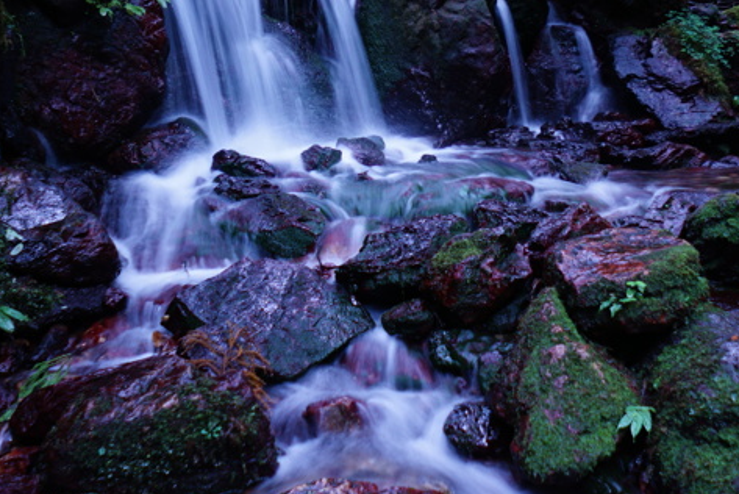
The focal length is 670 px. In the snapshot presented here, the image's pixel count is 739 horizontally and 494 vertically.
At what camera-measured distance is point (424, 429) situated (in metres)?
3.98

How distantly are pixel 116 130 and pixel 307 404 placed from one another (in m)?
4.02

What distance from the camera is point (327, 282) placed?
4993 mm

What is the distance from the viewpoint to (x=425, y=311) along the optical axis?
460 cm

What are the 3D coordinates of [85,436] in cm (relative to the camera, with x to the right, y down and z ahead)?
(-130, 88, 354)

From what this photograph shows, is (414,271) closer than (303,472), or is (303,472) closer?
(303,472)

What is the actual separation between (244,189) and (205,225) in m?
0.62

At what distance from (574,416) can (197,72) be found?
20.9 ft

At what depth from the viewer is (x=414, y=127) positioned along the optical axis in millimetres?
9099

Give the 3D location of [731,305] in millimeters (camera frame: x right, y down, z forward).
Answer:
(2436, 393, 4150)

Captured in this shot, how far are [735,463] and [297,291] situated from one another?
118 inches

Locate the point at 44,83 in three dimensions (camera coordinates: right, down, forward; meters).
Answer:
(-2.81, -1.49, 6.43)

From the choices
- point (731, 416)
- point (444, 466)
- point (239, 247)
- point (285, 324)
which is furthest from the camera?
point (239, 247)

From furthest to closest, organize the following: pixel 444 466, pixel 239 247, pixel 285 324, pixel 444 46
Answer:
pixel 444 46 → pixel 239 247 → pixel 285 324 → pixel 444 466

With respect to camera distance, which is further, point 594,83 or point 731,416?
point 594,83

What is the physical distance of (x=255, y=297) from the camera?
476cm

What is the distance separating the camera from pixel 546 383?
3.50 m

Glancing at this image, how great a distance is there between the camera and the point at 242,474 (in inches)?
143

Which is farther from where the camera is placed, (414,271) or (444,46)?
(444,46)

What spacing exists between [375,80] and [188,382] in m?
6.34

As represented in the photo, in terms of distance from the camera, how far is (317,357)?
14.7 ft

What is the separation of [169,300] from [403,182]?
265 centimetres

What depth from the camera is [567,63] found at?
32.2ft
